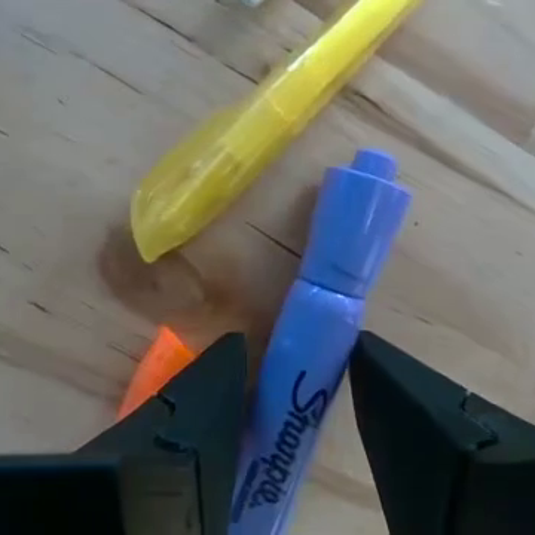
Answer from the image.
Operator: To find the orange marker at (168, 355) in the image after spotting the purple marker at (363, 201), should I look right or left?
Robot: left
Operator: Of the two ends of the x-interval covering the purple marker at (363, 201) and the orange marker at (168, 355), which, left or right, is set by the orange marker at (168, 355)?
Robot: left
